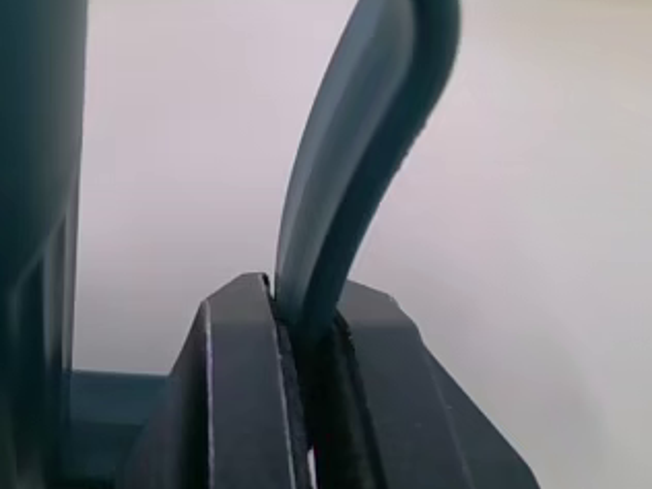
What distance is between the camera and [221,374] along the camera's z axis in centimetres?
6.9

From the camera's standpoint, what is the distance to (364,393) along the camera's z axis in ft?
0.22

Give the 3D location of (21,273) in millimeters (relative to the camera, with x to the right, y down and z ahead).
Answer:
(-25, 2, 64)

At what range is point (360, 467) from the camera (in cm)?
6.3

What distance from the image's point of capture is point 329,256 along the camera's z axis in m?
0.07

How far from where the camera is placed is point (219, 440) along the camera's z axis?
6.3 cm

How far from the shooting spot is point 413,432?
2.55 inches

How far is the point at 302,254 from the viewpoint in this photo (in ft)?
0.24

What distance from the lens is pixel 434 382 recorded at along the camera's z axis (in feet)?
0.23

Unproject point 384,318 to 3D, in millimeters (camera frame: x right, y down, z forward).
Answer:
(5, 7, 75)

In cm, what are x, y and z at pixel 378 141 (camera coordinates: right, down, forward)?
(0.4, -0.8, 6.4)

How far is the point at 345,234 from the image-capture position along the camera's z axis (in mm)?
70
